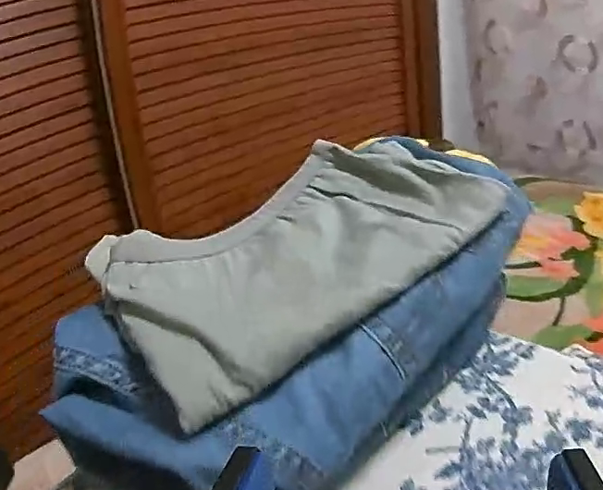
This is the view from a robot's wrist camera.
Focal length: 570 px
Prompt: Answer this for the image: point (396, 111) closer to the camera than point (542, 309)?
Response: No

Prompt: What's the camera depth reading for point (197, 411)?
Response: 25.3 cm

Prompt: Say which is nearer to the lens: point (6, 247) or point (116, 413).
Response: Point (116, 413)

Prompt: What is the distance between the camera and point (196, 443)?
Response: 25.3 cm

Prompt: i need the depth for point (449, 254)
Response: 32.8 cm

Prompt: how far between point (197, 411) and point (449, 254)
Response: 16.8 cm

